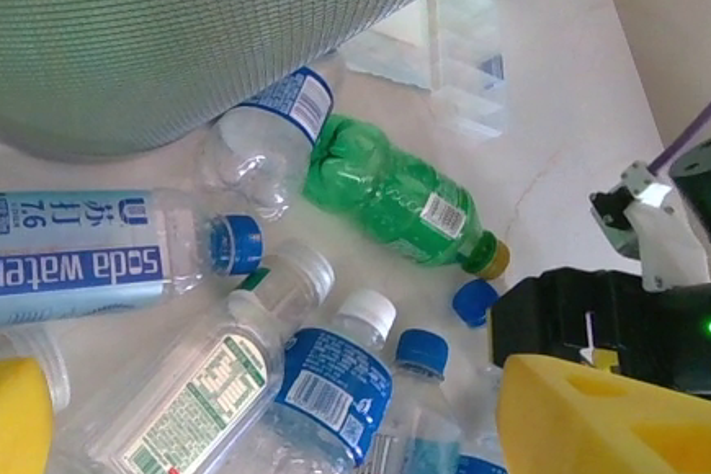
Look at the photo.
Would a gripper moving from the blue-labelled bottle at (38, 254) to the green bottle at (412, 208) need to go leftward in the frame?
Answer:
No.
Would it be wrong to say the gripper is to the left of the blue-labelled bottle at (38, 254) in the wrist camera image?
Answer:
Yes.
